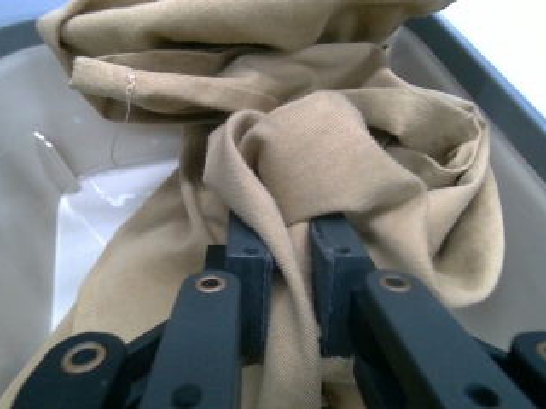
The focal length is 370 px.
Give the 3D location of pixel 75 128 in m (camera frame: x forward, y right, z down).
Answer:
(0.175, -0.097, -0.038)

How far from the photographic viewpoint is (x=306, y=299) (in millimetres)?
82

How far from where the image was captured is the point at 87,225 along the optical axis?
0.609 feet

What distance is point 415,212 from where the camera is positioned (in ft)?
0.323

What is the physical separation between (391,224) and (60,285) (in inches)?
6.02

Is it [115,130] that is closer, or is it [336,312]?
[336,312]

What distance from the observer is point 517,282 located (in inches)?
5.32

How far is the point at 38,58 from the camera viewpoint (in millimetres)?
147

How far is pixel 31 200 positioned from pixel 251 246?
0.441 ft

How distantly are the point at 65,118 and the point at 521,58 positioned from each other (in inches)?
12.64

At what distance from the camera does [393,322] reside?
0.063 meters

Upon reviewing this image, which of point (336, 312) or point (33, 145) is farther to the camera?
point (33, 145)

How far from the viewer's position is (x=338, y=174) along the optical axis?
9.5cm

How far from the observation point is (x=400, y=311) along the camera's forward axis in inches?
2.60

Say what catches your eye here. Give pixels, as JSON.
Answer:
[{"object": "crumpled tan cloth", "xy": [323, 145]}]

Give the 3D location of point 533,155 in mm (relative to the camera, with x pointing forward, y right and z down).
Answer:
(124, 82, -15)

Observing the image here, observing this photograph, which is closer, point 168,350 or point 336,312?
point 168,350

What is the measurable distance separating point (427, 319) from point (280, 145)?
0.054m
